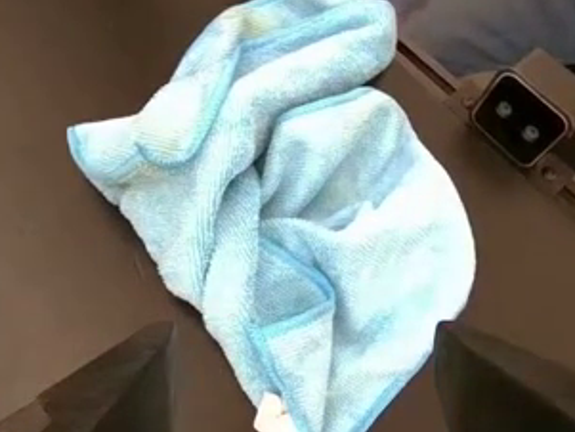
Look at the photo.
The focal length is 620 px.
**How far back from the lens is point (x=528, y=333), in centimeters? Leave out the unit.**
30.3

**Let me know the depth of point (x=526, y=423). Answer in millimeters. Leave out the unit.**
77

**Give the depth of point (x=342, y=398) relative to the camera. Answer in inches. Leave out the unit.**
10.5

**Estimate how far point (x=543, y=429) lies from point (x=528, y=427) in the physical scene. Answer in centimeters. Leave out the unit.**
0.3

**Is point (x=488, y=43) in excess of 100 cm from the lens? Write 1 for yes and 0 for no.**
0

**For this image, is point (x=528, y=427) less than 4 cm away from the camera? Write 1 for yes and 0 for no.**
0

